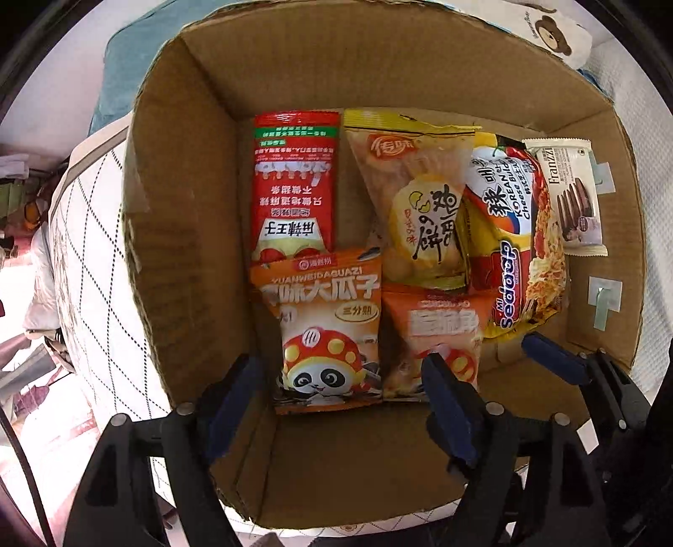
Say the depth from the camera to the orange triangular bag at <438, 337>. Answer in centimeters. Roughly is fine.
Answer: Around 15 centimeters.
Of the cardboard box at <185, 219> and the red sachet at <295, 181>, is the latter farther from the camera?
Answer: Yes.
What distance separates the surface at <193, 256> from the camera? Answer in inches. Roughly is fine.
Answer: Around 4 inches.
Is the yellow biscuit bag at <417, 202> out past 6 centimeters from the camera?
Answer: Yes.
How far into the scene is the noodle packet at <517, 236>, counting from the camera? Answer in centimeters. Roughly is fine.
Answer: Around 15 centimeters.
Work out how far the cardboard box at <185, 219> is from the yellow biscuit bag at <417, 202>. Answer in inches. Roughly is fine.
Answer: Around 5 inches.
